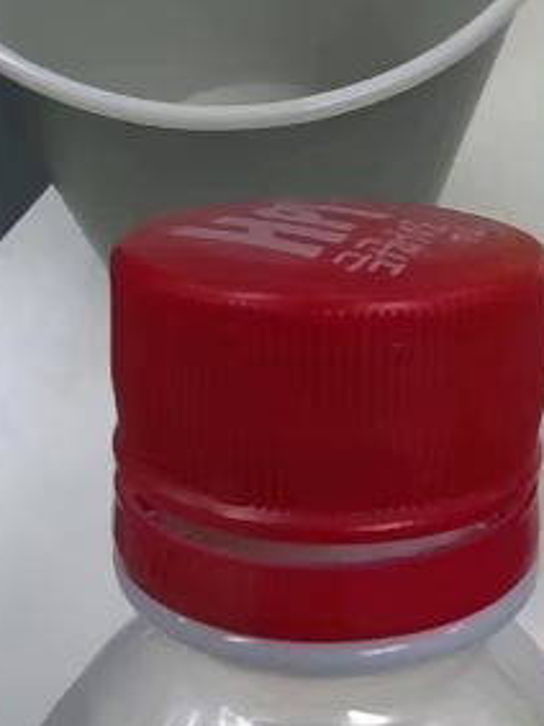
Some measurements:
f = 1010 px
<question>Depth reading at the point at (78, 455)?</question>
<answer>48.2 cm</answer>
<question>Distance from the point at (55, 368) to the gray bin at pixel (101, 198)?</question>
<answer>17.1 cm</answer>
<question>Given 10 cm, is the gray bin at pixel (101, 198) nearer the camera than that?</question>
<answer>no</answer>
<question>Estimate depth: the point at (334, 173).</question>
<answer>31.5 cm</answer>
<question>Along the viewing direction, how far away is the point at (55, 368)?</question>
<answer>49.9 cm</answer>
